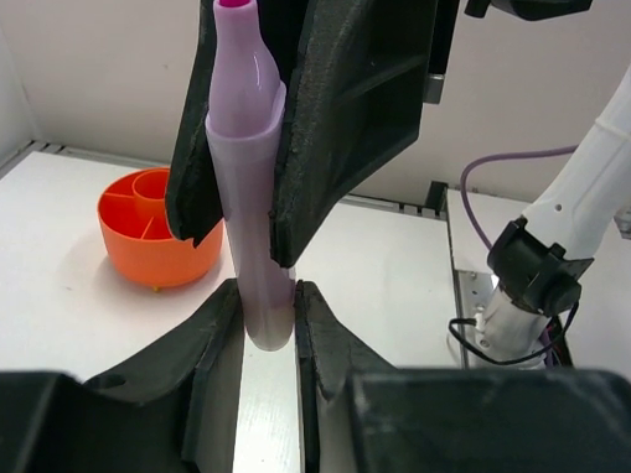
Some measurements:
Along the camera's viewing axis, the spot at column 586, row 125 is 742 millimetres out.
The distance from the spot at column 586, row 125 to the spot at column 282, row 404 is 607 millimetres.
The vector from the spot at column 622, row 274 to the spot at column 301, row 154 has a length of 771 millimetres.
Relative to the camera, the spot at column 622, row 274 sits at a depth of 718 millimetres.
